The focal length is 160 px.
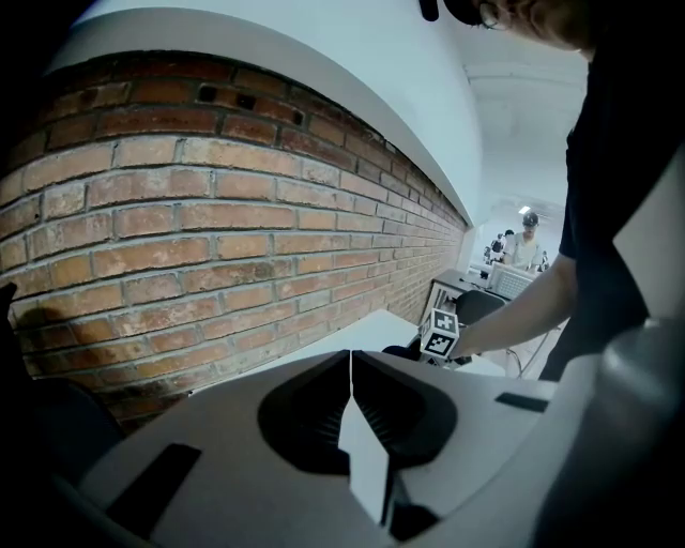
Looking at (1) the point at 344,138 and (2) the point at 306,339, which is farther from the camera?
(2) the point at 306,339

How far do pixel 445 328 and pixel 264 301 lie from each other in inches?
16.31

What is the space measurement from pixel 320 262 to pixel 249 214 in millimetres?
224

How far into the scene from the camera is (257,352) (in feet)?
1.257

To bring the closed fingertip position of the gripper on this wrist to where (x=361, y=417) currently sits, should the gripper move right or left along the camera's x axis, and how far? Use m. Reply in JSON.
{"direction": "right", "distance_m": 0.032}

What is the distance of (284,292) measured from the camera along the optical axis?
0.398 meters

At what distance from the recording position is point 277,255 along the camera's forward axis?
0.357 m

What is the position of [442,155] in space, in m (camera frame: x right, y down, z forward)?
(0.409, -0.494, 0.522)

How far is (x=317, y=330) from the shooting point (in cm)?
52.5

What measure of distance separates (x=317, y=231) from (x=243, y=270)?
0.204 meters

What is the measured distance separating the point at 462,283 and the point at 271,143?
1.767 metres

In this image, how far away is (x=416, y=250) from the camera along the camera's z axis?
933 millimetres

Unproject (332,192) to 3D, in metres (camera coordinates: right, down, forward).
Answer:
(-0.032, -0.221, 0.407)

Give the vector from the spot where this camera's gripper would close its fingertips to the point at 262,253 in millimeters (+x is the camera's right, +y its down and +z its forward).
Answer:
(-187, -100, 221)

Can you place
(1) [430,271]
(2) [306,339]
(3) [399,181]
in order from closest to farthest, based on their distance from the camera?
1. (2) [306,339]
2. (3) [399,181]
3. (1) [430,271]

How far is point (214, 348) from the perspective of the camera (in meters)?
0.298

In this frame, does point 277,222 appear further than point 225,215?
Yes

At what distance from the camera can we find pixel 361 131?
394mm

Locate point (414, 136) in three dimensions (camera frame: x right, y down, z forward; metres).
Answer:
(0.204, -0.400, 0.362)

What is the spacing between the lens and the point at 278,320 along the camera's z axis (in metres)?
0.407

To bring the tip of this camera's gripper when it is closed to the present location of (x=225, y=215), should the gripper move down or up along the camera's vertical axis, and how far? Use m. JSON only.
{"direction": "up", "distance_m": 0.164}

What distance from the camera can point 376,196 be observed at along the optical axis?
1.744 feet

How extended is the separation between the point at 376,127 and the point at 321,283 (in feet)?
1.592

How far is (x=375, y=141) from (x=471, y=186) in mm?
1444

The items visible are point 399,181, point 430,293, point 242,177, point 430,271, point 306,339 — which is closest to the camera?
point 242,177

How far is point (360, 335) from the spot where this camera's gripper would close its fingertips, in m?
0.522

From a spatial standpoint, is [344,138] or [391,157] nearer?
[344,138]
